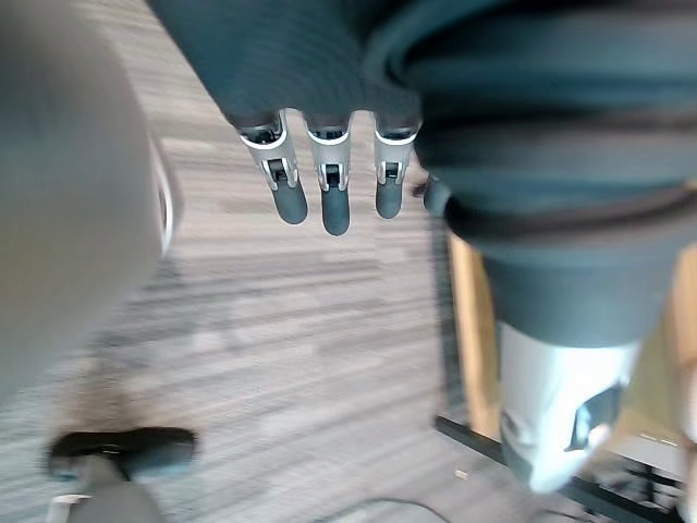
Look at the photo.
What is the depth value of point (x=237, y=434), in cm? Around 54.2 centimetres.
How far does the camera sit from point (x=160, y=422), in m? Close to 0.497 metres.
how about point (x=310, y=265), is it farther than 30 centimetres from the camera Yep.
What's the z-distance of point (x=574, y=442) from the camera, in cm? 6.4 centimetres.
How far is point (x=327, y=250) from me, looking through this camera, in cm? Roughly 63.3 centimetres.
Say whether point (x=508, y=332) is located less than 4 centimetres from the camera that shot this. Nope.
